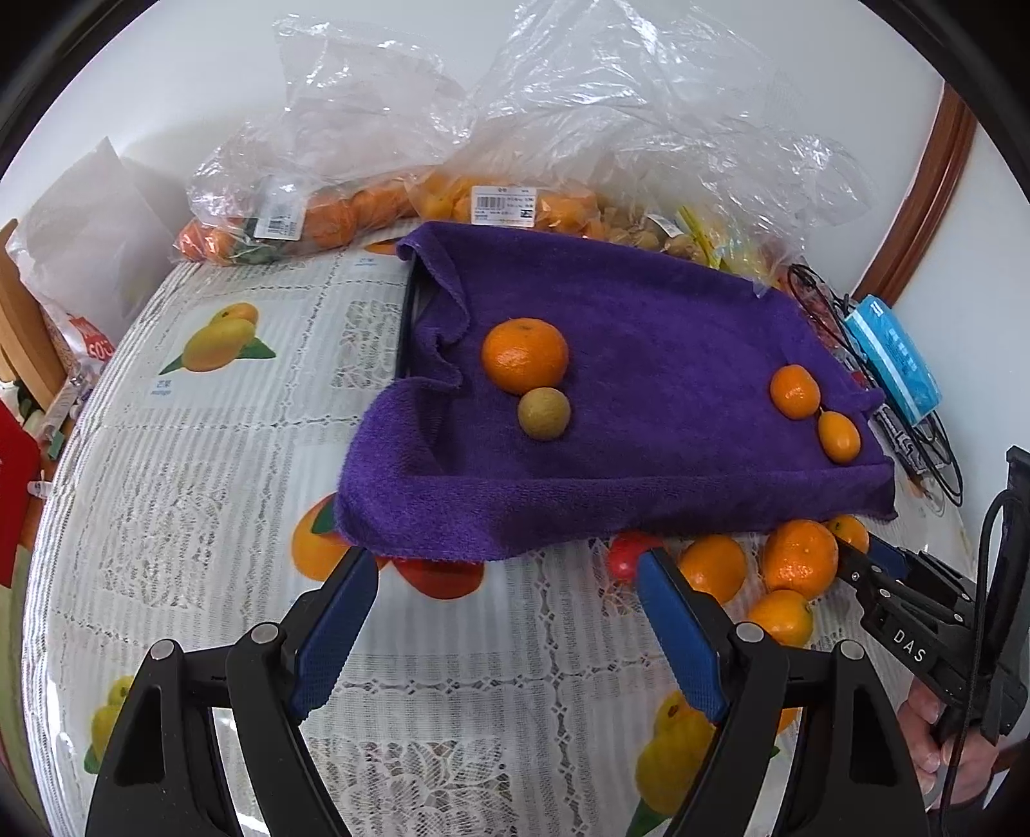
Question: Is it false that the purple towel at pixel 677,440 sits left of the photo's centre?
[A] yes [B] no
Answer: [A] yes

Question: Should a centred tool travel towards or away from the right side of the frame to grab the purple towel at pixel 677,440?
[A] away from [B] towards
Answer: [B] towards

